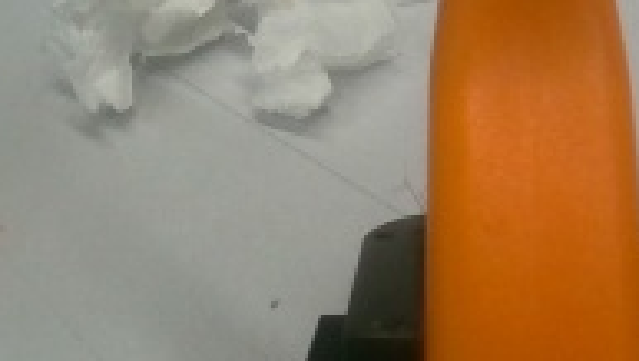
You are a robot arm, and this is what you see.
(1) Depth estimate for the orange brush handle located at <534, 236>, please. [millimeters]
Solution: approximately 69 mm
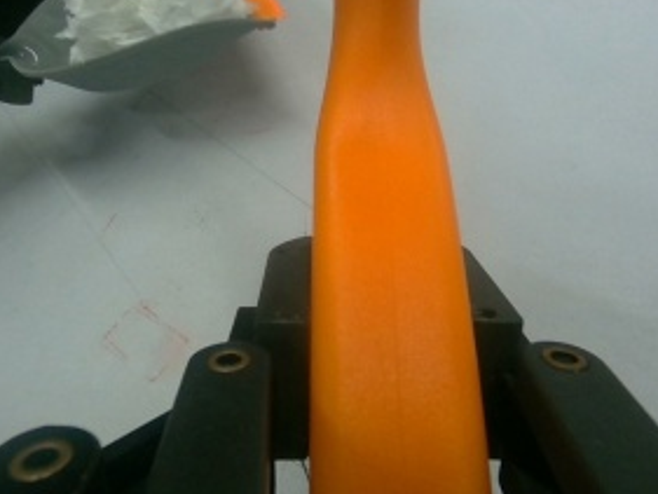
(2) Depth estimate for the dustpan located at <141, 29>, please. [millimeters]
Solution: approximately 261 mm
